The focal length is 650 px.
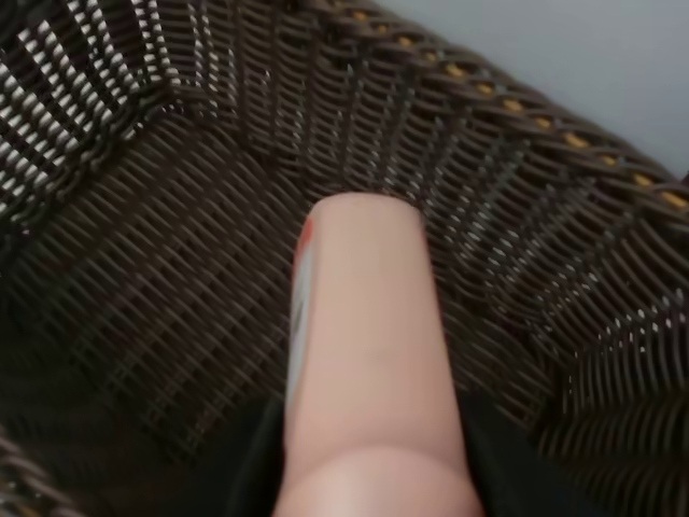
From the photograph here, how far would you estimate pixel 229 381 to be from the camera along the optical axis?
30.3 centimetres

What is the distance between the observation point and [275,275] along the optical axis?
327 millimetres

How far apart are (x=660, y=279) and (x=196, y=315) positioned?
0.202 metres

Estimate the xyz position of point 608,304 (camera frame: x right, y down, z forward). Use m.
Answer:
(0.108, 0.017, 0.266)

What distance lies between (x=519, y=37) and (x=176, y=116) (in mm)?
191

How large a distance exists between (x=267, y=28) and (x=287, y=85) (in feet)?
0.091

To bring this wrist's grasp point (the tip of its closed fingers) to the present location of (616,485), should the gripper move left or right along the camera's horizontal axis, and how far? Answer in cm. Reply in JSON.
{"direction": "right", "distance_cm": 8.9}

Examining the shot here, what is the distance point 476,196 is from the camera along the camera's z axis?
0.916 ft

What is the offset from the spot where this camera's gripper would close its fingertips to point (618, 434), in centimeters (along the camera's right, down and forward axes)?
(9.8, 3.3, 12.4)

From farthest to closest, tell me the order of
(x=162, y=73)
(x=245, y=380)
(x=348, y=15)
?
(x=162, y=73)
(x=245, y=380)
(x=348, y=15)

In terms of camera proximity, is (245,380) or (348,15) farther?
(245,380)

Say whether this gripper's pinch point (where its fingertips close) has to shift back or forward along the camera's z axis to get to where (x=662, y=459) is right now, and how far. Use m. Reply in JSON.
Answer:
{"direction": "forward", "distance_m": 0.094}

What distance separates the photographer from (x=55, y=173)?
333mm

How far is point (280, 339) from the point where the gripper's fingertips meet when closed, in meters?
0.196

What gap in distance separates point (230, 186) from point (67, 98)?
3.47 inches

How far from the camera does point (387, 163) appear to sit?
301 mm

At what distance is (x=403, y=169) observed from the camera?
0.978ft

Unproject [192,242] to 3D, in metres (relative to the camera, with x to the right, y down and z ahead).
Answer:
(-0.076, -0.010, 0.331)

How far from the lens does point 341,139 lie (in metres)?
0.308

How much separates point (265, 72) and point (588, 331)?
190 mm

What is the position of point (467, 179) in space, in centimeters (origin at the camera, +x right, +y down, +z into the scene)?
(5.3, -3.6, 27.5)

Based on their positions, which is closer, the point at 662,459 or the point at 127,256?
the point at 662,459

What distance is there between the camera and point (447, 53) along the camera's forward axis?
252 mm

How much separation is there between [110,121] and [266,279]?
0.120m

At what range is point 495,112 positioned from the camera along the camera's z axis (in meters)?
0.241

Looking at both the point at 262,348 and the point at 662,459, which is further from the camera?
the point at 262,348

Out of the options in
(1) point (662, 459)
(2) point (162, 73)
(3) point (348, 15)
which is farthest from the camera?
(2) point (162, 73)
